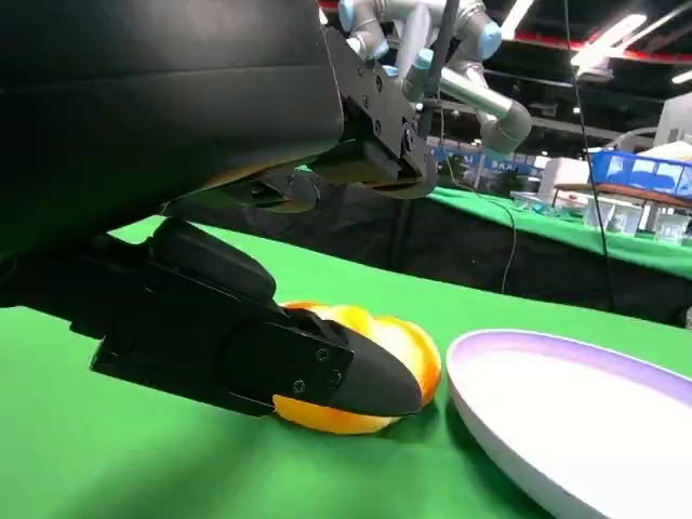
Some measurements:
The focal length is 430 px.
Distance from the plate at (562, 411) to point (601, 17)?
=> About 651.7 cm
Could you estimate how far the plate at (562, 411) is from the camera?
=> About 25.2 cm
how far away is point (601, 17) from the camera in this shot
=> About 517.4 cm
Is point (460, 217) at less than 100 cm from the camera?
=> Yes
